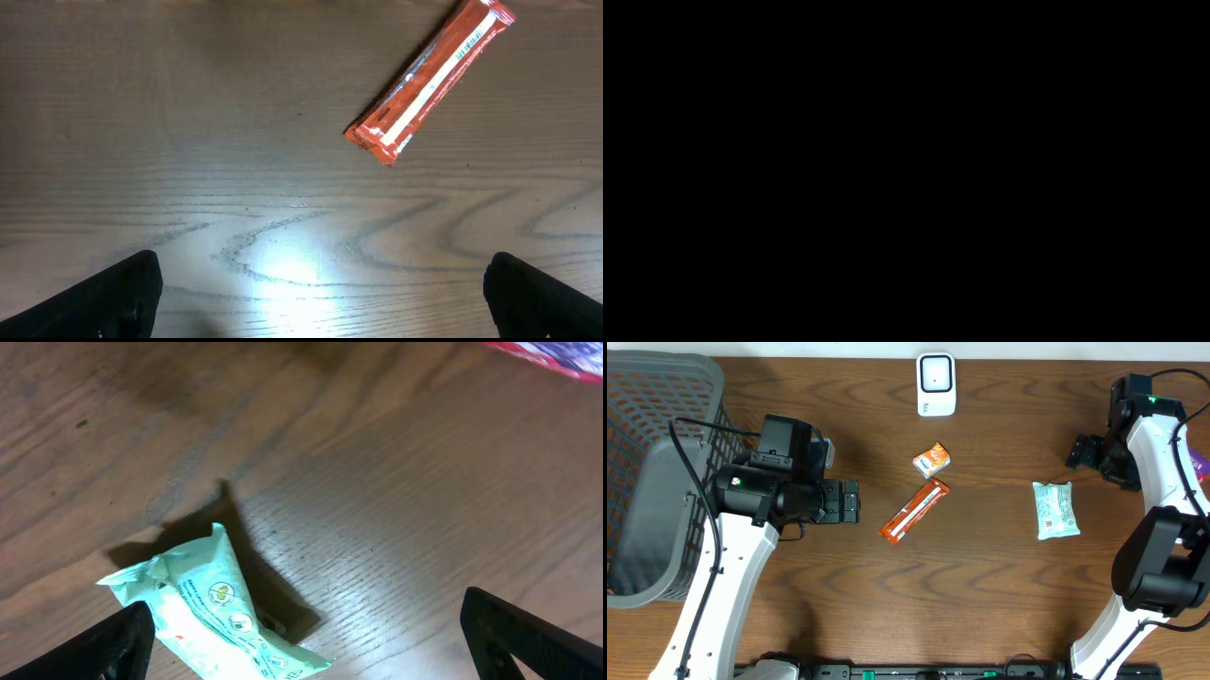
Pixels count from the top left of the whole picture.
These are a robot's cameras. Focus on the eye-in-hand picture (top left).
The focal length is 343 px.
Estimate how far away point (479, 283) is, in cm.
35.4
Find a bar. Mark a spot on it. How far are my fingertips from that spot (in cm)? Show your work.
Where the fingertips would meet: at (316, 272), depth ~ 9.5 cm
Bar: at (432, 74), depth ~ 29.6 cm
Ahead = object depth - fingertip depth = 29.6 - 9.5 = 20.1 cm
Right of the fingertips ~ 9.8 cm
Down from the fingertips ~ -10.0 cm
Total distance = sqrt(ahead**2 + right**2 + down**2) = sqrt(20.1**2 + 9.8**2 + (-10.0)**2) = 24.5 cm
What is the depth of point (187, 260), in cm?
28.9
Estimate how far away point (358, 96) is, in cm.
30.5
